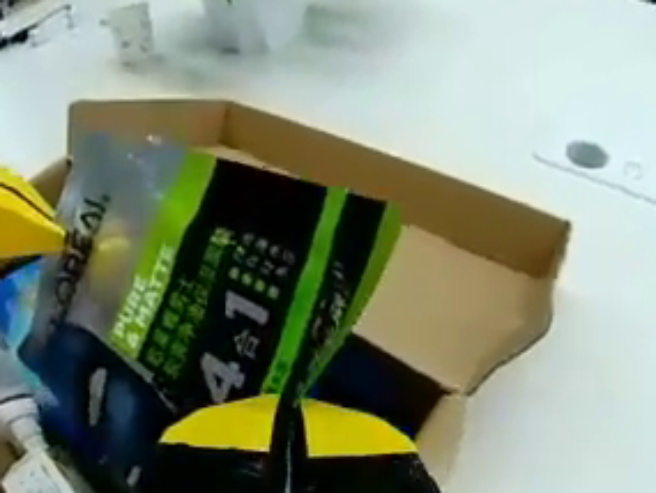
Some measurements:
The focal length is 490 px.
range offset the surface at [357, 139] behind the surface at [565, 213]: 98 mm.
